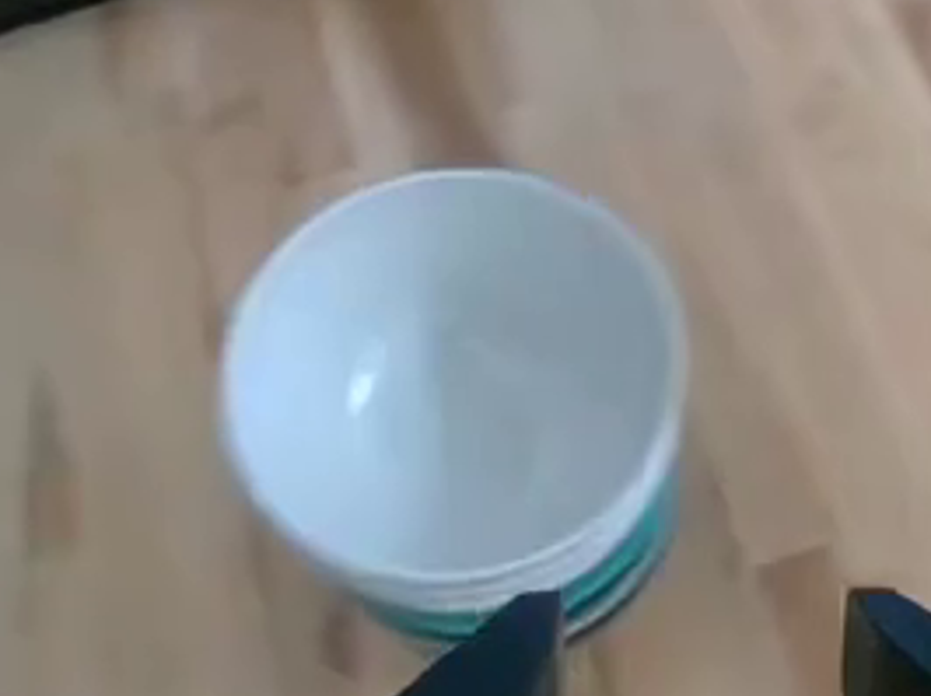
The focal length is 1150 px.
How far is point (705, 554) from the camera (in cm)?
54.5
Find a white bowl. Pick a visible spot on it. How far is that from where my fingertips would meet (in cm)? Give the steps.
Where the fingertips would meet: at (718, 640), depth ≈ 10.9 cm
White bowl: at (460, 348), depth ≈ 44.5 cm
Ahead = object depth - fingertip depth = 44.5 - 10.9 = 33.6 cm
Right of the fingertips ≈ -6.7 cm
Down from the fingertips ≈ -5.6 cm
Distance = sqrt(ahead^2 + right^2 + down^2) = sqrt(33.6^2 + (-6.7)^2 + (-5.6)^2) = 34.7 cm
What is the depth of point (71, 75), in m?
0.697
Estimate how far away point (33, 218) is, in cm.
66.1
